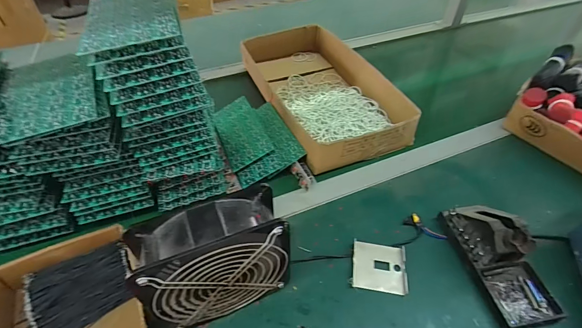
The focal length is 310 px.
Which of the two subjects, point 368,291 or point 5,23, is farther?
point 5,23

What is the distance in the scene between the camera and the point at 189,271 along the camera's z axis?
285 millimetres

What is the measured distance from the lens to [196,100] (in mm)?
397

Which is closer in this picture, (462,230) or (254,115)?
(462,230)

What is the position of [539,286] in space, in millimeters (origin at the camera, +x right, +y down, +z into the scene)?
(315, 155, 394)

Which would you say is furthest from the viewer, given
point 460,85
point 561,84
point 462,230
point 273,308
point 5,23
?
point 5,23

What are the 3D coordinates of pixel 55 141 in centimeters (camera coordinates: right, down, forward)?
(-28.0, -2.7, 37.0)

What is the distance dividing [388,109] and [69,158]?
1.822 feet

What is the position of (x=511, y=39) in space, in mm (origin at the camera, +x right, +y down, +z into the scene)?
(743, -419, 1048)

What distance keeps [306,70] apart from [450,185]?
0.450m

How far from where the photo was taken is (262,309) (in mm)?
382

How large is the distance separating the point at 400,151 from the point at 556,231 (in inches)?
10.28

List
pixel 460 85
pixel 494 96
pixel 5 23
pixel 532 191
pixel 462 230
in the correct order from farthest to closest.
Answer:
pixel 5 23 → pixel 460 85 → pixel 494 96 → pixel 532 191 → pixel 462 230

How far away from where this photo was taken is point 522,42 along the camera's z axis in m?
1.022

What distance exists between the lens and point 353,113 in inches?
25.34

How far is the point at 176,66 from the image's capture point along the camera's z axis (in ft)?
1.242

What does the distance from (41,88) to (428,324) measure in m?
0.548

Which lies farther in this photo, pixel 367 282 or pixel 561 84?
pixel 561 84

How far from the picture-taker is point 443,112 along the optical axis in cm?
136.5

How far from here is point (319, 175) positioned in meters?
0.542

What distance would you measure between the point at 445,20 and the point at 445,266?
0.993 meters

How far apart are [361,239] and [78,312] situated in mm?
371

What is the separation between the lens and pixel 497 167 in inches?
22.58
